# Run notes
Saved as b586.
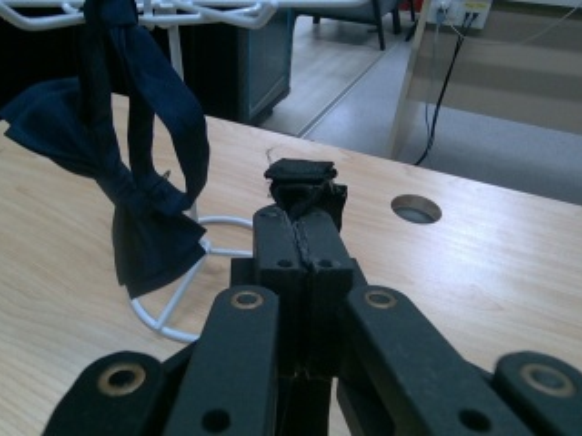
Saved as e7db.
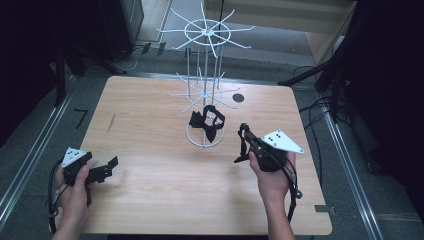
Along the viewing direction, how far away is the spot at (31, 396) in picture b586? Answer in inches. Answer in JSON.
{"value_in": 9.2}
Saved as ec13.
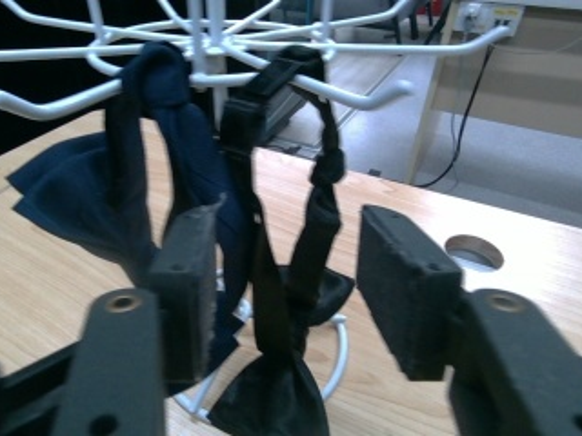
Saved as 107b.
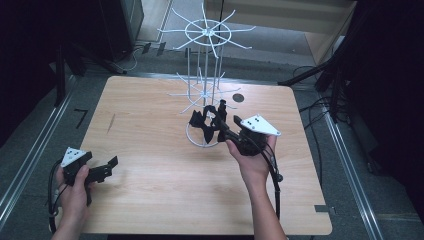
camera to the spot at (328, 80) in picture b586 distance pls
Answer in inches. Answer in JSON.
{"value_in": 97.9}
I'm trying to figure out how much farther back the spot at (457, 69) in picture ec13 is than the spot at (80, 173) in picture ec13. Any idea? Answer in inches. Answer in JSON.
{"value_in": 46.2}
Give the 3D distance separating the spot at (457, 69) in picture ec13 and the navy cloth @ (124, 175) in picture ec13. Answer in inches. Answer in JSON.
{"value_in": 54.9}
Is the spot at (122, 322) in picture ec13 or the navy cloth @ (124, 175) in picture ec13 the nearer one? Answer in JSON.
{"value": "spot at (122, 322) in picture ec13"}
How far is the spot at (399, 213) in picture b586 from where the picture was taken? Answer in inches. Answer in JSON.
{"value_in": 16.1}
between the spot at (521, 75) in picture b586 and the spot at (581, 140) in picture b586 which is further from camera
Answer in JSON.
{"value": "spot at (581, 140) in picture b586"}
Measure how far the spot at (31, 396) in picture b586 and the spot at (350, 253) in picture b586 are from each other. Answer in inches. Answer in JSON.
{"value_in": 10.2}
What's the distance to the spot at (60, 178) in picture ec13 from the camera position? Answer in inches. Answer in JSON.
{"value_in": 5.3}
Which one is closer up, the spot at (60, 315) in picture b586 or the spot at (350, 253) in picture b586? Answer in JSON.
{"value": "spot at (60, 315) in picture b586"}
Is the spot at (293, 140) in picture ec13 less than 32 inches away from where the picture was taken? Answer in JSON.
{"value": false}
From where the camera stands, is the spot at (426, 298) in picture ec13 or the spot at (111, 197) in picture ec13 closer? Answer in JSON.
{"value": "spot at (426, 298) in picture ec13"}
